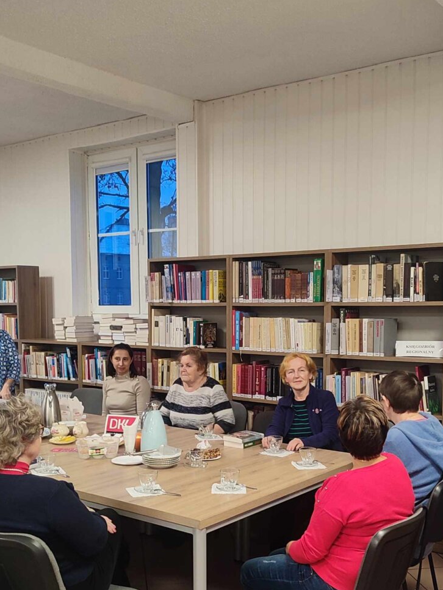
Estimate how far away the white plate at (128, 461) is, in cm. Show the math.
Edge pixels: (111, 460), (142, 460)
Physical size ≈ 15.3 cm
Size in pixels = 142 - 111 = 31 px
Focal length ≈ 690 px
Depth = focal length · physical size / size in pixels = 690 · 15.3 / 31 = 340.5 cm
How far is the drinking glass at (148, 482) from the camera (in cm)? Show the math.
Edge pixels: (137, 489), (161, 489)
Physical size ≈ 9.8 cm
Size in pixels = 161 - 137 = 24 px
Depth = focal length · physical size / size in pixels = 690 · 9.8 / 24 = 281.8 cm
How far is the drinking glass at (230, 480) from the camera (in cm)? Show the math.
Edge pixels: (229, 468), (229, 490)
Physical size ≈ 9.0 cm
Size in pixels = 490 - 468 = 22 px
Depth = focal length · physical size / size in pixels = 690 · 9.0 / 22 = 282.3 cm
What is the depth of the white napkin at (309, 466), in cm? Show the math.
Edge pixels: (292, 465), (325, 466)
Physical size ≈ 15.5 cm
Size in pixels = √((325 - 292)² + (466 - 465)²) = 33 px
Depth = focal length · physical size / size in pixels = 690 · 15.5 / 33 = 324.1 cm
